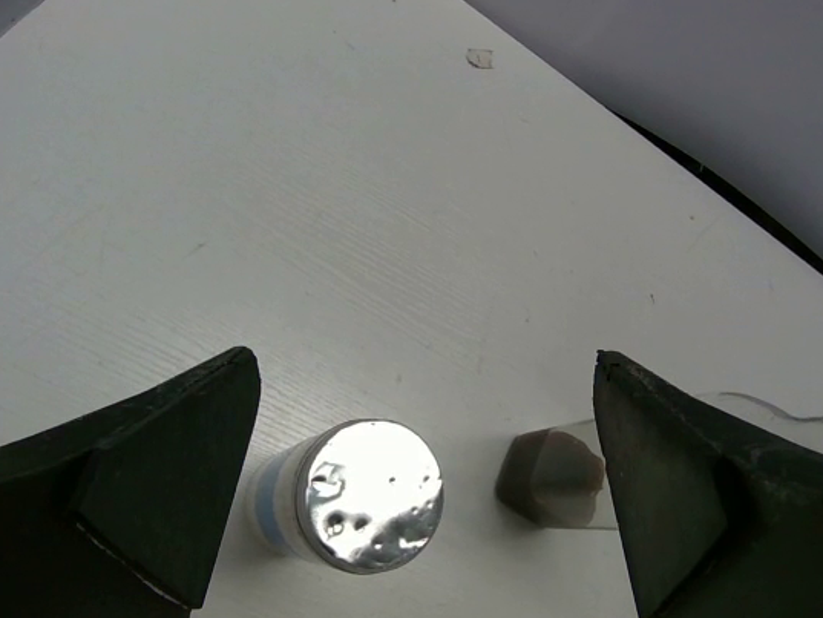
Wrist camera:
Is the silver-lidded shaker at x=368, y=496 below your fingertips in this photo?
Yes.
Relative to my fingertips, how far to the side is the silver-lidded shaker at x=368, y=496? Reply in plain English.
In the left-right direction, the silver-lidded shaker at x=368, y=496 is displaced from the claw by 24 mm to the left.
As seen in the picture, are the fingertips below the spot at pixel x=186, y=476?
No.
